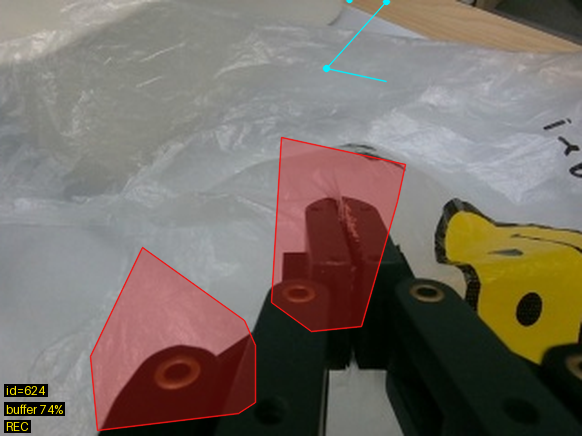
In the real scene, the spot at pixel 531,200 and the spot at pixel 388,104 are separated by 10.3 cm, point to point.
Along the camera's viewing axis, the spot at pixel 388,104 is 25.3 cm out.
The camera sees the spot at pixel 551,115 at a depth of 22.2 cm.
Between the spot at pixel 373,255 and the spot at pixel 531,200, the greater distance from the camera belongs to the spot at pixel 531,200.
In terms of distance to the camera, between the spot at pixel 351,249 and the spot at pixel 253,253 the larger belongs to the spot at pixel 253,253.
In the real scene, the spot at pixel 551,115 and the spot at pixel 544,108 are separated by 0.6 cm, point to point.
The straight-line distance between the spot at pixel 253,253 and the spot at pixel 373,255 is 12.6 cm.
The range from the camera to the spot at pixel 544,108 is 22.6 cm.
